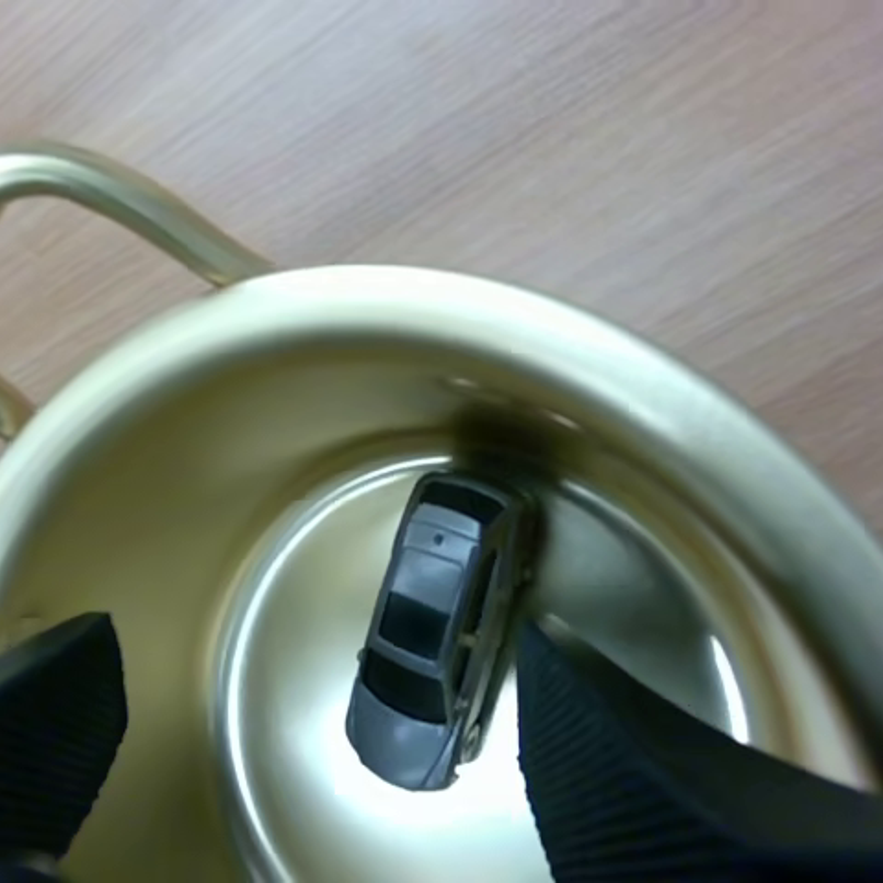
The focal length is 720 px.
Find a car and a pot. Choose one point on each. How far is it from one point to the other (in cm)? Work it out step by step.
Car: pixel (457, 571), depth ≈ 13.1 cm
Pot: pixel (206, 492), depth ≈ 14.7 cm
Difference across the image ≈ 5.2 cm
Depth difference = 14.7 − 13.1 = 1.6 cm
Straight-line distance = √(difference across the image² + depth difference²) = √(5.2² + 1.6²) = 5.4 cm
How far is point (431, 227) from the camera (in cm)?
17.2
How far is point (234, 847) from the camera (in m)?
0.17
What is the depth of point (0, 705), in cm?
8.1
